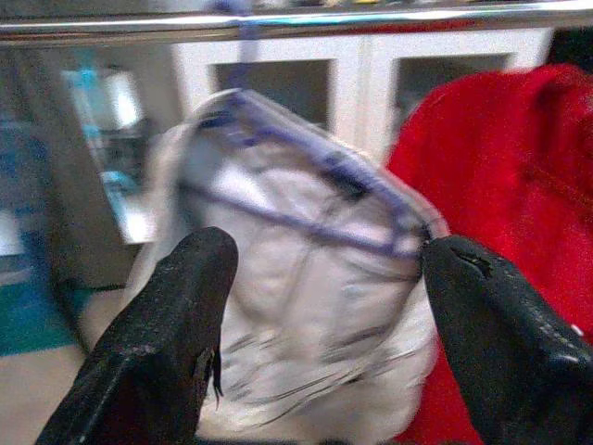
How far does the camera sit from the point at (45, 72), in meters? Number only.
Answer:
0.853
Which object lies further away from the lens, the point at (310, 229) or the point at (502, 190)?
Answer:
point at (310, 229)
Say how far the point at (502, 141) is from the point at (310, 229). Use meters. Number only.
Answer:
0.171
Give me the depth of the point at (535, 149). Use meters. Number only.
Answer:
0.263
